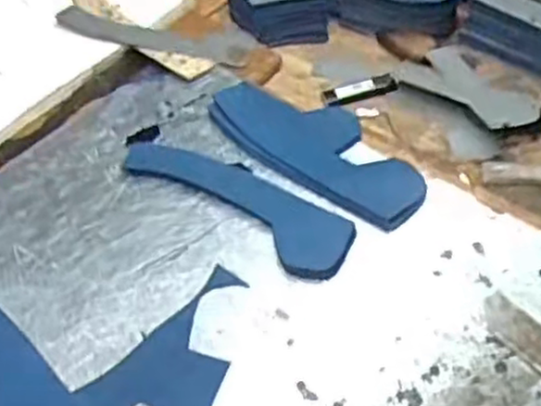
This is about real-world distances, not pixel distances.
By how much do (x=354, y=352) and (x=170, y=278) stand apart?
0.167 m

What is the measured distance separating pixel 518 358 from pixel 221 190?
295 mm

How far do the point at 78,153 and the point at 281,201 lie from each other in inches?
8.40

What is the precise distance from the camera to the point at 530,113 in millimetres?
726

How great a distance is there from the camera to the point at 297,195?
67.4 cm

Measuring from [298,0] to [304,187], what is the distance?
25.7 cm

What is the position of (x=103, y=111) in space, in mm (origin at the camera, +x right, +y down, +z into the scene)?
(-176, -96, 765)

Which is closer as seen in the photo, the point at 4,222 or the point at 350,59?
the point at 4,222

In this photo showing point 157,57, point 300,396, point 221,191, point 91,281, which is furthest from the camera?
point 157,57

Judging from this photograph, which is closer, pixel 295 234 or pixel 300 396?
pixel 300 396

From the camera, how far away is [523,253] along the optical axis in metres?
0.613

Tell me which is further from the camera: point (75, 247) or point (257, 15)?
point (257, 15)

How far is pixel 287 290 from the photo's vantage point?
0.611m

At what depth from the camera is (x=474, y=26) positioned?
2.754 feet

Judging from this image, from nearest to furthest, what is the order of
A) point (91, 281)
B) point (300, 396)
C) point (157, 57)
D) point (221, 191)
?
1. point (300, 396)
2. point (91, 281)
3. point (221, 191)
4. point (157, 57)

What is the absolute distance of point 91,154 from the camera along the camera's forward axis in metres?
0.724

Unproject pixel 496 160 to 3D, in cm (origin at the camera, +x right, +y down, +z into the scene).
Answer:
(21.9, -4.1, 71.7)

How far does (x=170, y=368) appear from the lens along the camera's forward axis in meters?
0.563

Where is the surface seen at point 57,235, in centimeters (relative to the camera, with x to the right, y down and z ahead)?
(-19.3, 3.0, 66.2)

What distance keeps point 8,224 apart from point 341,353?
32.8 centimetres

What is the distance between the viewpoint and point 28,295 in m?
0.616

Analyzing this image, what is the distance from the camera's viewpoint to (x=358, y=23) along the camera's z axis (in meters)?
0.855

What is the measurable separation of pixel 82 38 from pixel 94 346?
387 mm
